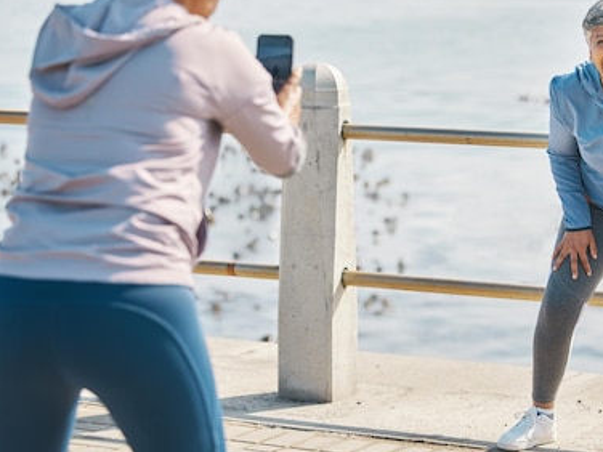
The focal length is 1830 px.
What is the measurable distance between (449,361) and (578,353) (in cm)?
429

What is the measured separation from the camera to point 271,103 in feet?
11.9

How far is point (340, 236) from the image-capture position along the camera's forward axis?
23.7 feet

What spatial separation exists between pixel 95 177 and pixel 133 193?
0.08 metres

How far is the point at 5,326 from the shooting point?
11.5 ft

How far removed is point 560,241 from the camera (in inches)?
250

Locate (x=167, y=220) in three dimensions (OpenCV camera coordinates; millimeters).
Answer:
(-258, -11, 3532)

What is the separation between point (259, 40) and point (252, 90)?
1.06 m

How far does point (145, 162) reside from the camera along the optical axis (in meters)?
3.51

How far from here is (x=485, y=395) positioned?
744cm

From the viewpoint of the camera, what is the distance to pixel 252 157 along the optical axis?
3699mm

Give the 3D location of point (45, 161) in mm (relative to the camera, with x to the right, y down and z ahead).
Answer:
(-499, -127, 3568)

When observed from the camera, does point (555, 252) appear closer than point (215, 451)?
No

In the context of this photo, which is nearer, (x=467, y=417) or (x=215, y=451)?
(x=215, y=451)

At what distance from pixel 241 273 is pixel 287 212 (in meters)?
0.39

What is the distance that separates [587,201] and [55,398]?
3159mm

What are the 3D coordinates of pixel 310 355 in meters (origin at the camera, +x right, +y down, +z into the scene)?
(0.04, 0.51, 7.27)

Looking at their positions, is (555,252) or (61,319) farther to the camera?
(555,252)

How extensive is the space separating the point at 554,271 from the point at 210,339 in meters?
2.65

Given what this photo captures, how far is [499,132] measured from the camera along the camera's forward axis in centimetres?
681

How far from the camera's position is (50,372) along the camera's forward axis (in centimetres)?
350
